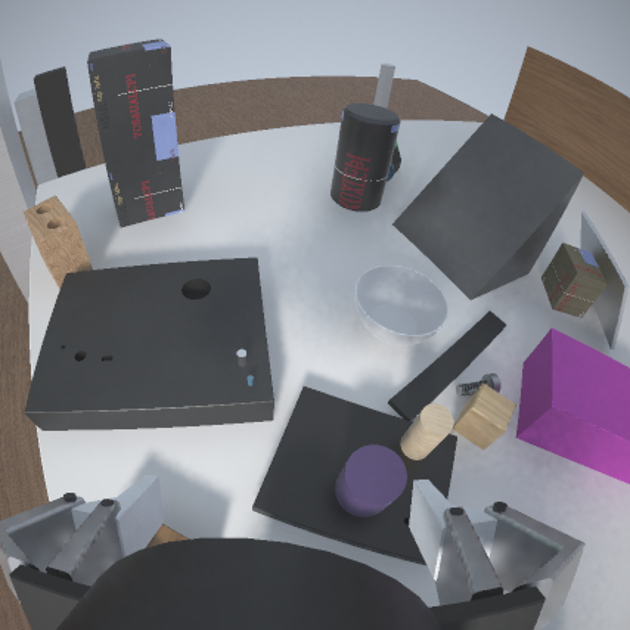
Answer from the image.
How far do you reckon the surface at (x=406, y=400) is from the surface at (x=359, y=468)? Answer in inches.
around 4 inches
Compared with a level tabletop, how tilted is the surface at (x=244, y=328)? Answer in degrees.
around 0°
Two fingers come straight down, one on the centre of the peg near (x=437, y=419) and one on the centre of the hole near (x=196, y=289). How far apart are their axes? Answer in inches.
around 8 inches
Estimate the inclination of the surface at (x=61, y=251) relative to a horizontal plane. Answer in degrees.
around 90°
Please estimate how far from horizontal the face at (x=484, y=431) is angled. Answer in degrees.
around 90°
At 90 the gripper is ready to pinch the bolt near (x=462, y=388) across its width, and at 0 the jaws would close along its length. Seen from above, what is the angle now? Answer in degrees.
around 11°
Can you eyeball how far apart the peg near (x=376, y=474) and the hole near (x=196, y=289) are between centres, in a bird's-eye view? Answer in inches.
around 8 inches
